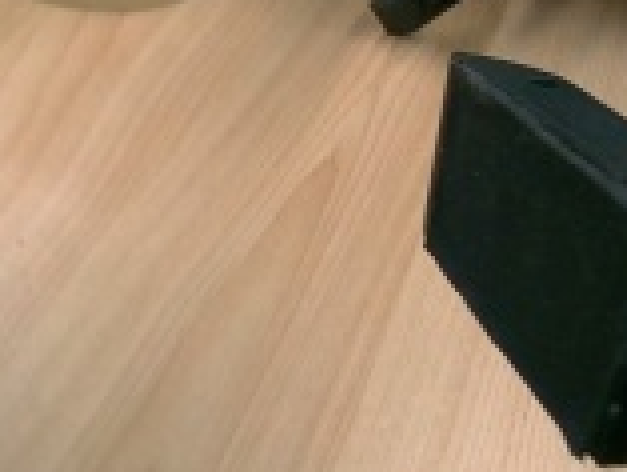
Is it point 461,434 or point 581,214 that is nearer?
point 581,214

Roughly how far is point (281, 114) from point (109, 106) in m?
0.067

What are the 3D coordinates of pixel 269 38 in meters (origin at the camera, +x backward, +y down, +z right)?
(-0.374, -0.085, -0.019)

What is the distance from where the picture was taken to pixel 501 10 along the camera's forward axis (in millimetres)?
432

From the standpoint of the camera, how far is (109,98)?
0.325 metres

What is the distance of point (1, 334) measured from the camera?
0.247 m

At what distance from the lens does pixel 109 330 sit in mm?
258

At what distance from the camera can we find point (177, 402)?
250 mm

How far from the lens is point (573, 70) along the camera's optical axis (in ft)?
1.348

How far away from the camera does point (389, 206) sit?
32.4cm

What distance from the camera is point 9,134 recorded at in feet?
0.979

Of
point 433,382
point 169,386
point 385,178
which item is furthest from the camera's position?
point 385,178

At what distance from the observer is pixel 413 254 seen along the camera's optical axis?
1.021ft

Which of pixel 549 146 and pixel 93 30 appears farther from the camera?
pixel 93 30

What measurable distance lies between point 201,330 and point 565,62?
23.2 cm

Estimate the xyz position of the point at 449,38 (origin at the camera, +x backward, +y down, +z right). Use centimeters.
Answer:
(-40.5, -8.9, 5.9)

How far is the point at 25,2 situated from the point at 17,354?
17.5 cm

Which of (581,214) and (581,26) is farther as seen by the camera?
(581,26)

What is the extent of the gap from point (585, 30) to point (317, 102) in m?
0.154

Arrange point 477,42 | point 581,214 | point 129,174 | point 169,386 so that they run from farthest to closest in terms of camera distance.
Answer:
1. point 477,42
2. point 129,174
3. point 169,386
4. point 581,214

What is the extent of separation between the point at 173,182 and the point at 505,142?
21.5 cm

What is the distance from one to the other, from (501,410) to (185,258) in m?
0.103

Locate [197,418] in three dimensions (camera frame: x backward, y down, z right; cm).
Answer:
(-24.9, 5.1, -3.3)
